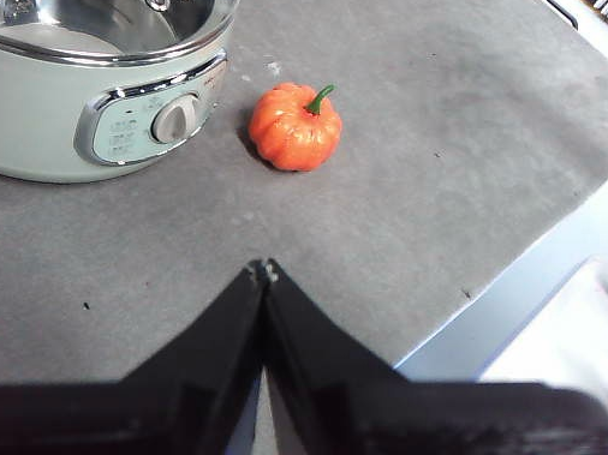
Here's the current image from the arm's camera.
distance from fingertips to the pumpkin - 0.344m.
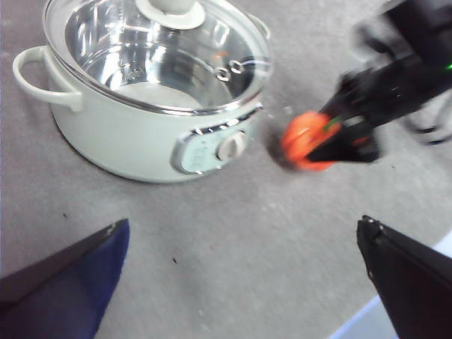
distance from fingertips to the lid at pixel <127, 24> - 0.378m.
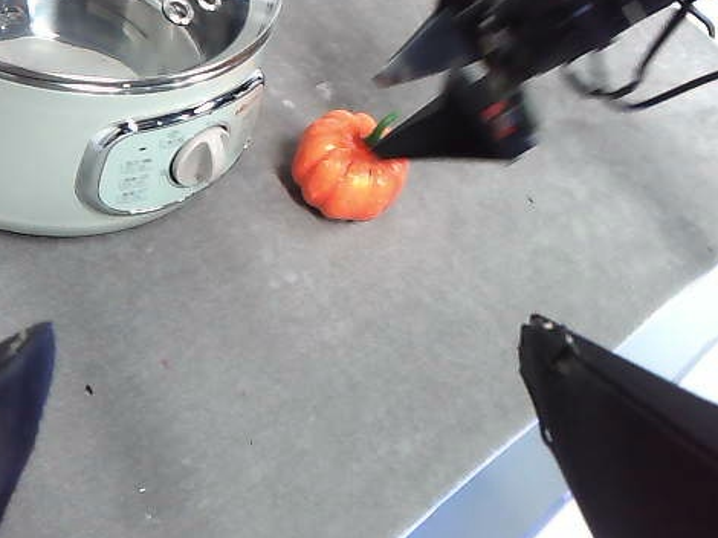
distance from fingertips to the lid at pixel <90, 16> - 0.414m.
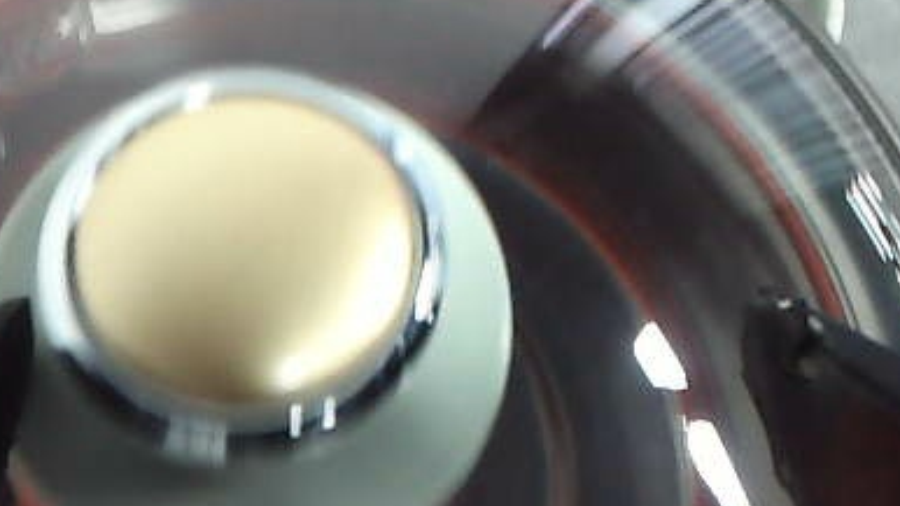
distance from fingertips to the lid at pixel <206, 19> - 0.111m.
